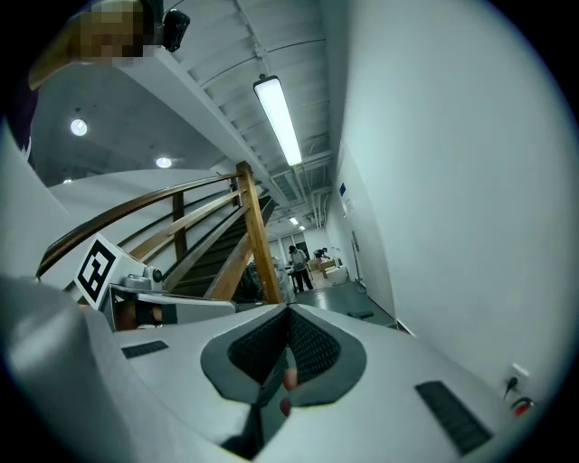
depth margin the spot at (324,172) over the spot at (252,213) - 3.5 feet
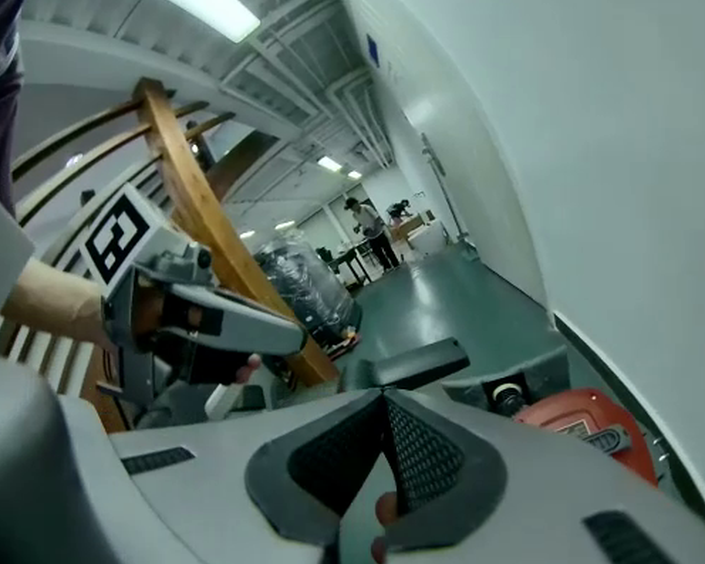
depth margin the spot at (314,311) over the spot at (208,228) - 2.6 feet
